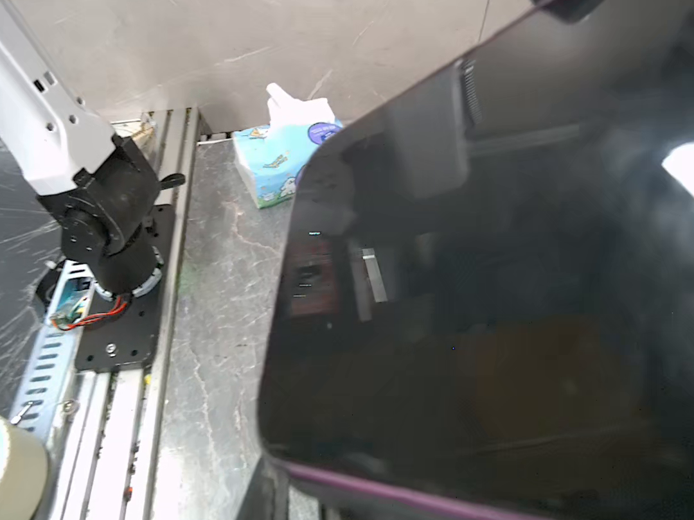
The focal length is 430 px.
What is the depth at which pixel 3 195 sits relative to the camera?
51.8 centimetres

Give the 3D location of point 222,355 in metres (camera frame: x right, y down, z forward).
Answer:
(-0.117, 0.081, 0.397)

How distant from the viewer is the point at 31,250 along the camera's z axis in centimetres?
46.3

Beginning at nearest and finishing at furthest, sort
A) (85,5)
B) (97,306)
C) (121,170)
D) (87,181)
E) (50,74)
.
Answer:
(50,74), (87,181), (121,170), (97,306), (85,5)

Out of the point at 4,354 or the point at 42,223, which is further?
the point at 42,223

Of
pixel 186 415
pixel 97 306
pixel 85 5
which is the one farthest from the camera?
pixel 85 5

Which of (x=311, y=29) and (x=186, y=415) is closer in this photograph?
(x=186, y=415)

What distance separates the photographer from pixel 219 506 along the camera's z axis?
0.33 m

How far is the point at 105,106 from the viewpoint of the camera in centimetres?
62.3

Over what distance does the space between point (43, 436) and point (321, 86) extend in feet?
1.78

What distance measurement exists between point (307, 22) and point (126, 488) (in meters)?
0.56

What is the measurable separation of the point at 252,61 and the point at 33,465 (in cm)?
52.6

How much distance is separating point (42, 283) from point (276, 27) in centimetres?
42.8

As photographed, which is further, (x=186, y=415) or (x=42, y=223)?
(x=42, y=223)

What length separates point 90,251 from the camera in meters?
0.35

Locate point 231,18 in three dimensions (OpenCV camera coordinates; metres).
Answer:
(-0.163, -0.315, 0.568)

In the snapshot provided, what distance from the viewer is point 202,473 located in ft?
1.11

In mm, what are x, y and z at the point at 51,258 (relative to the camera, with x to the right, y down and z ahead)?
(-331, -2, 456)

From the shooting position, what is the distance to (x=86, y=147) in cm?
30.5

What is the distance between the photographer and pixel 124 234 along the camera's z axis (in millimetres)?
348

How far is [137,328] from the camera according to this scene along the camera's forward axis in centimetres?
40.0

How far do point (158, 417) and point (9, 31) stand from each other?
290 millimetres

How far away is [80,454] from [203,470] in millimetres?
101
